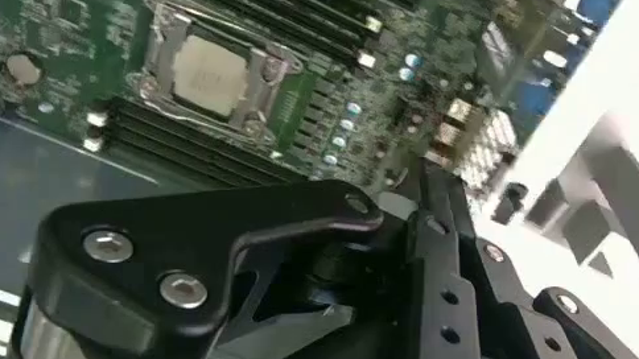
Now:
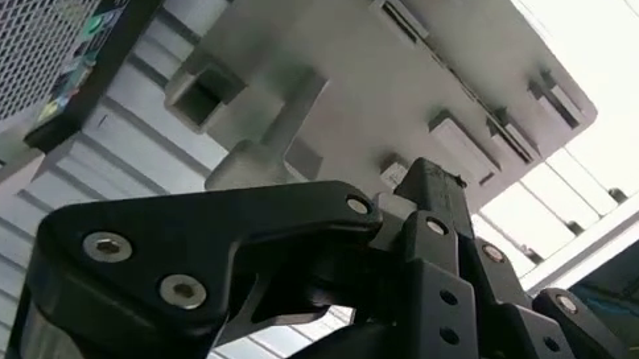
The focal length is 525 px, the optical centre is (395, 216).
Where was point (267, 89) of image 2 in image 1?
[577, 175]
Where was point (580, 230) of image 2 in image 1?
out of view
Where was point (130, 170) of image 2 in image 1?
hidden
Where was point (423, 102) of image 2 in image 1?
out of view
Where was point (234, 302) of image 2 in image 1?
on the gripper
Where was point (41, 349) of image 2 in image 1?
on the gripper
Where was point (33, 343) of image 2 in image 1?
on the gripper
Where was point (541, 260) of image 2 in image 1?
out of view
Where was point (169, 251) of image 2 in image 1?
on the gripper
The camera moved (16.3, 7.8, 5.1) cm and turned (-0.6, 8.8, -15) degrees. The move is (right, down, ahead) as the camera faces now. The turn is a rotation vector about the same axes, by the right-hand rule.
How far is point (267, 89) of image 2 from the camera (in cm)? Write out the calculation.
Same point in image 1: (577, 175)
Lens distortion: small
With the camera's turn undone = (577, 175) rotated by (0.6, -8.8, 15) degrees = (496, 208)
Shift in x = 496 − 267 = 229 px
Pixels from centre = 496 − 395 = 101 px
Depth = (focal length × move right − pixels from centre × move ahead) / shift = (525 × 16.3 − 101 × 5.1) / 229 = (8557.5 − 515.1) / 229 = 8042.4 / 229 = 35.1 cm
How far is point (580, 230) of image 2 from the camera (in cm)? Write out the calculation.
Same point in image 1: out of view, so can't triangulate
Estimated depth ≈ 40.7 cm
